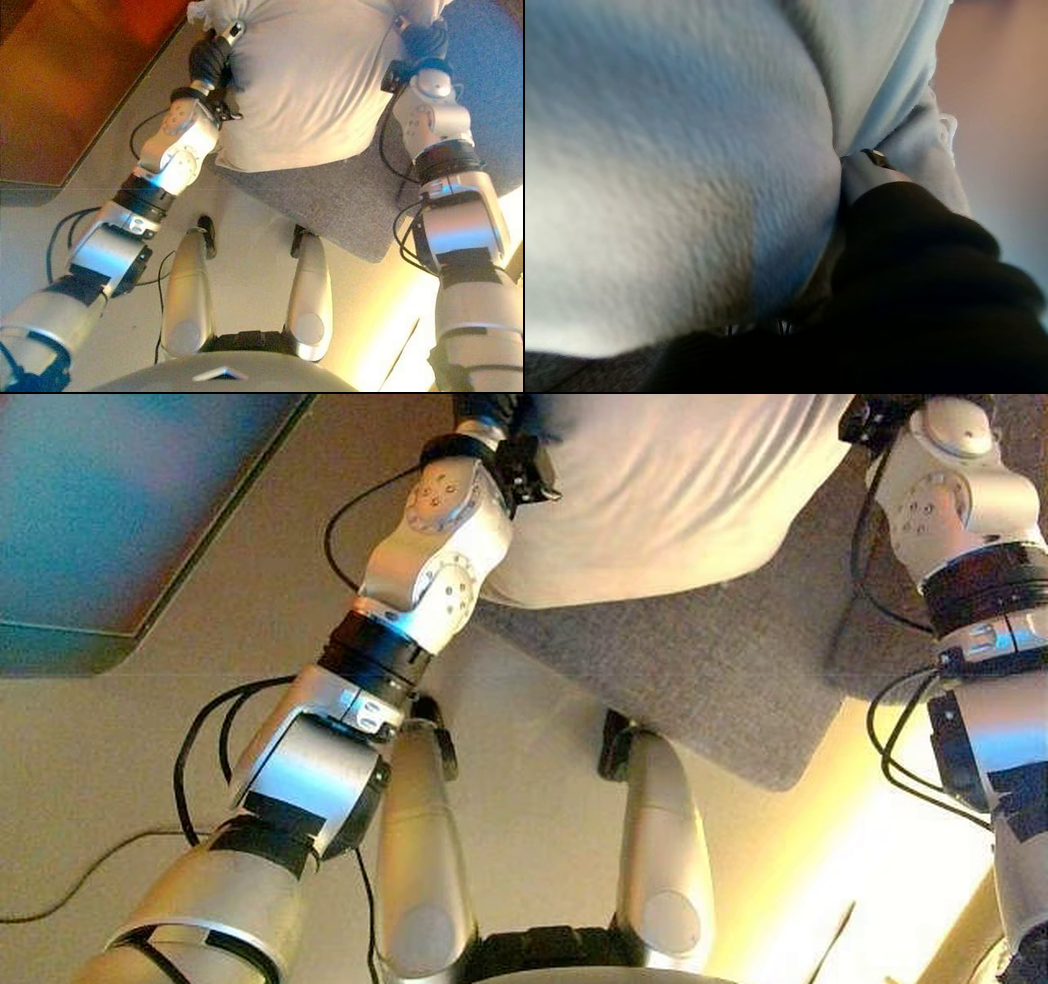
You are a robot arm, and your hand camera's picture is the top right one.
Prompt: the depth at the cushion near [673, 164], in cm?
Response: 5.0 centimetres

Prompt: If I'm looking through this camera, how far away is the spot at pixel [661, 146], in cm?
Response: 4.8 centimetres

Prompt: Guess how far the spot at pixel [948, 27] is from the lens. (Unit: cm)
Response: 53.5 centimetres

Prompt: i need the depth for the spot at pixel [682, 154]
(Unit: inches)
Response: 2.0 inches

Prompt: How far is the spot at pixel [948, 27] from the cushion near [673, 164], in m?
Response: 0.720 metres

